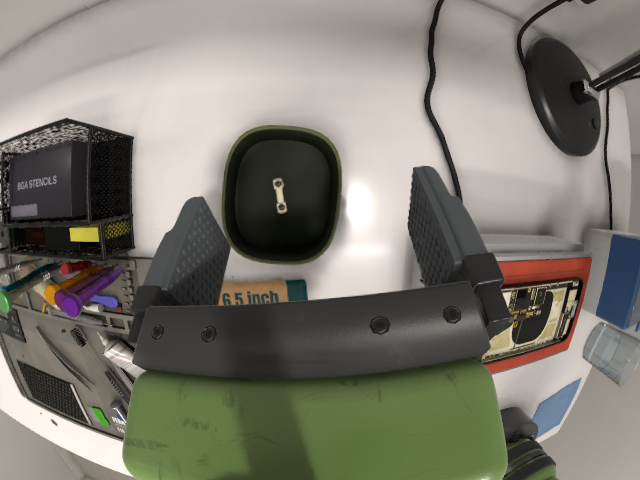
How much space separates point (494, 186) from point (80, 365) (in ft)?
1.82

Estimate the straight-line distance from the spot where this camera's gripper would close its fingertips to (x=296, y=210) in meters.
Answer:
0.11

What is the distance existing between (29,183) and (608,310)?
2.215ft

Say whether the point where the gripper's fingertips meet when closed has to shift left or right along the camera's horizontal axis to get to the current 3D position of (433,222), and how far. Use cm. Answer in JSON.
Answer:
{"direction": "right", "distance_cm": 4.5}

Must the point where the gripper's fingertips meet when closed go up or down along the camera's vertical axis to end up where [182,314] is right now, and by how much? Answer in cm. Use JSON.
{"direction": "down", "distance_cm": 3.5}

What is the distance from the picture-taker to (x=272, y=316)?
67 millimetres

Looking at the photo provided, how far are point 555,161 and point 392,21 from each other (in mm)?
256

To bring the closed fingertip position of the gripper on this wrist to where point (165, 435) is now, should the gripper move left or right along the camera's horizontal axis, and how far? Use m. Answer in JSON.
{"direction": "left", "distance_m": 0.032}

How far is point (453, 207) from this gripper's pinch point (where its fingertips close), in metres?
0.07

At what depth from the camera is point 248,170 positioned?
22.9 cm

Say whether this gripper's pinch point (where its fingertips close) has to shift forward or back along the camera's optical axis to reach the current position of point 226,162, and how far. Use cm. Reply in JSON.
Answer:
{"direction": "forward", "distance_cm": 8.0}

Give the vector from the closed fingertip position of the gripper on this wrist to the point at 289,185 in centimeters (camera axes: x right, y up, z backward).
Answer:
(-2.1, 3.3, -10.3)

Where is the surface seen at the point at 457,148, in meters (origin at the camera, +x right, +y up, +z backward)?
(0.135, 0.090, -0.241)

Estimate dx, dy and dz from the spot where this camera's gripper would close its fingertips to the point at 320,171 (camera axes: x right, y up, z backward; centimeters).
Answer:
(0.5, 4.5, -10.3)

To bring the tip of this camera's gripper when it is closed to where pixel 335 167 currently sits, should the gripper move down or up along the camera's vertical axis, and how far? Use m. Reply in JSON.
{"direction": "up", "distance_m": 0.045}

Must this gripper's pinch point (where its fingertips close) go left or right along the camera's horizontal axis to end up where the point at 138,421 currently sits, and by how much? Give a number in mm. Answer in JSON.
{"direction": "left", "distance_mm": 41}

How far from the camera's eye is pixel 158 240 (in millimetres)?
236

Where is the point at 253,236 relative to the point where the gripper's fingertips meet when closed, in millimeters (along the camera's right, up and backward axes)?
(-53, -11, -109)

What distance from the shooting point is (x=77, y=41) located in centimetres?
18.2

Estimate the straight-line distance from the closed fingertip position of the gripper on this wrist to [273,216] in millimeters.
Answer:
113
